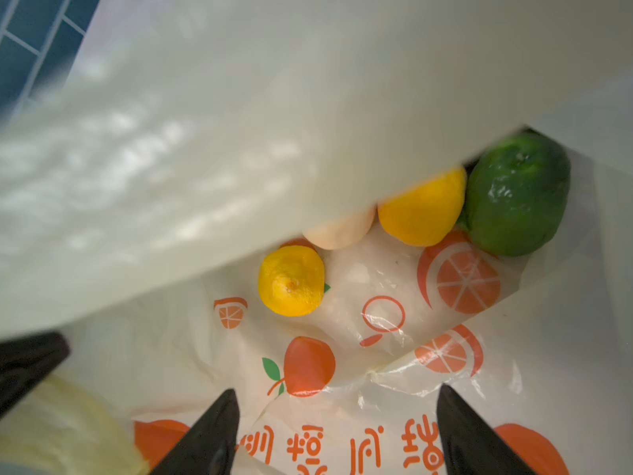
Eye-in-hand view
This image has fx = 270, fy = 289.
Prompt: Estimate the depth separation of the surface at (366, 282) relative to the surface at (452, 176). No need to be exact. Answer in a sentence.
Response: The surface at (366, 282) is 7 cm farther back.

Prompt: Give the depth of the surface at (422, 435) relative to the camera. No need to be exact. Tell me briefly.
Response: Somewhere near 18 cm.

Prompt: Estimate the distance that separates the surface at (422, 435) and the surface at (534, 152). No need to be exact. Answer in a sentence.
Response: They're about 18 cm apart.

